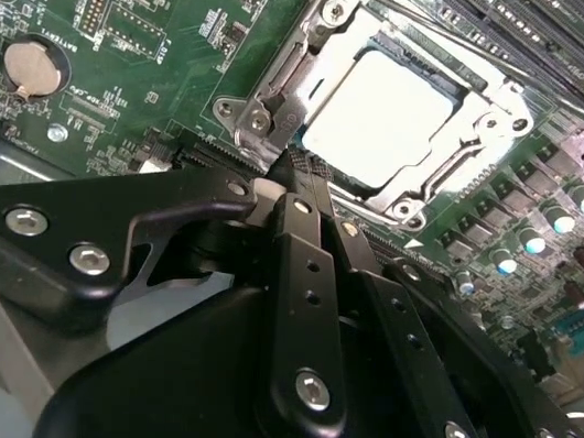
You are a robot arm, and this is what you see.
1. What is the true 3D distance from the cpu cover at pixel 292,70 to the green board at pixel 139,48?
5.5 cm.
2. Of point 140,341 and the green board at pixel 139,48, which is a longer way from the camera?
The green board at pixel 139,48.
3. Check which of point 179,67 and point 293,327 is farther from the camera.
Point 179,67.
